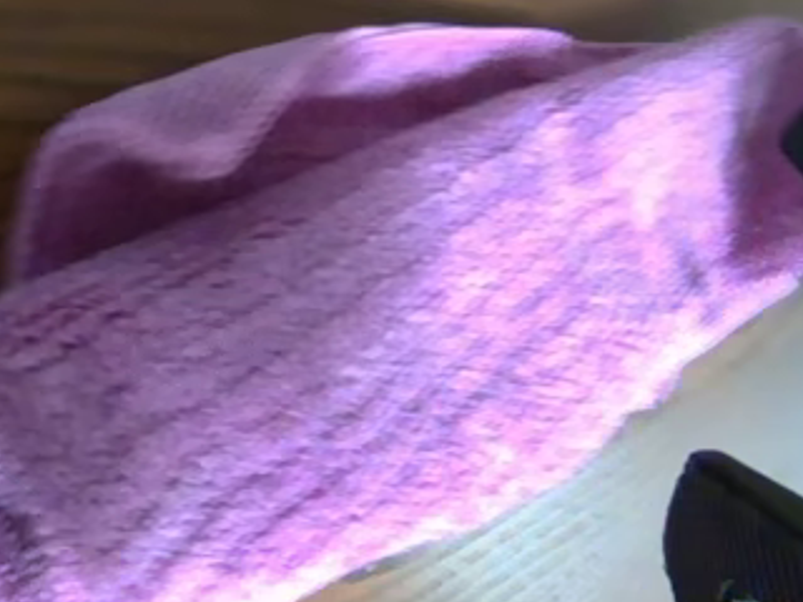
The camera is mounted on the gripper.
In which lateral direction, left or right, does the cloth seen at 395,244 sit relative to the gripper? right
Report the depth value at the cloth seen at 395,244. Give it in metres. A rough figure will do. 0.14 metres
